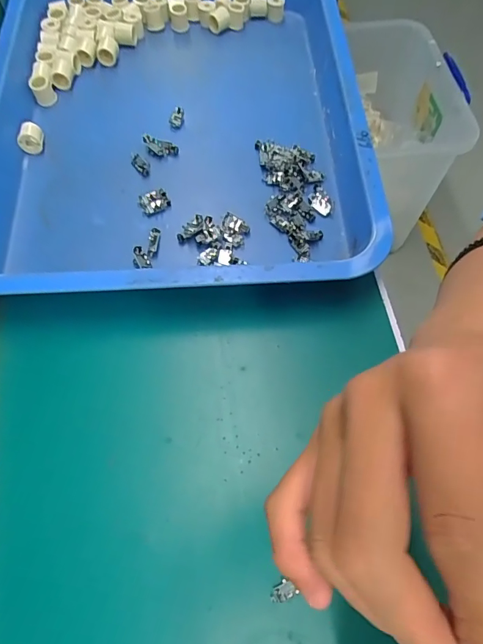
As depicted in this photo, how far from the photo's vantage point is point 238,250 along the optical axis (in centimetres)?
37.8

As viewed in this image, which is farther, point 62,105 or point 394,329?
point 62,105

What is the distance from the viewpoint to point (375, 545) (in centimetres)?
10.7

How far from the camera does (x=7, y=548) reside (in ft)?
0.865

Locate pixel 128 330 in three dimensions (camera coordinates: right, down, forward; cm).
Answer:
(-8.5, 1.0, 33.3)

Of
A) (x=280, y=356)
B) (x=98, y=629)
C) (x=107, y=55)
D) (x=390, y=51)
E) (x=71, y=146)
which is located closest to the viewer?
(x=98, y=629)

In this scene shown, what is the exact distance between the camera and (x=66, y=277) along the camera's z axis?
327 mm

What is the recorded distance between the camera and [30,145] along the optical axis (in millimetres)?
438

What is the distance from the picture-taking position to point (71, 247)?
39.0cm

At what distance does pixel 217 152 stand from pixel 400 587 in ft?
1.351

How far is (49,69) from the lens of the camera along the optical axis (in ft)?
1.583

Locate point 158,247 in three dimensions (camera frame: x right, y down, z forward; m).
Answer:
(-0.069, -0.059, 0.377)

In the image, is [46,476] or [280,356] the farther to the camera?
[280,356]

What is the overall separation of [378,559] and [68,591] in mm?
227

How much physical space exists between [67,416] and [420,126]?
4.042 ft

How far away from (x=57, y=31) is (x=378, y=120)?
1028mm

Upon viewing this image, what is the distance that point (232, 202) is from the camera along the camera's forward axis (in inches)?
15.87

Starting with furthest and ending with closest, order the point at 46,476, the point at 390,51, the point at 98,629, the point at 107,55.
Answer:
1. the point at 390,51
2. the point at 107,55
3. the point at 46,476
4. the point at 98,629

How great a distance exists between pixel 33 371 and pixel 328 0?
50.5cm

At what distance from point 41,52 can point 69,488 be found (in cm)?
44.7

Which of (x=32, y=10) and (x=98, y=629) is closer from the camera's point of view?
(x=98, y=629)

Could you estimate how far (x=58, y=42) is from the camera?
0.505 metres

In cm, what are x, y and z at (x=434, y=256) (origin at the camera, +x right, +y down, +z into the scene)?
(59.9, -19.1, 132.8)
